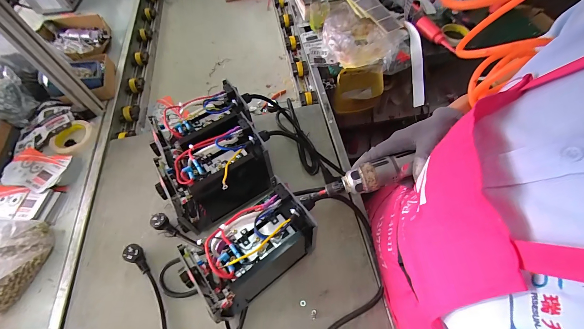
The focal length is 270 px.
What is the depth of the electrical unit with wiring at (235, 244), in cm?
47.4
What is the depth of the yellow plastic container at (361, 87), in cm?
86.2
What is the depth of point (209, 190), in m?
0.484
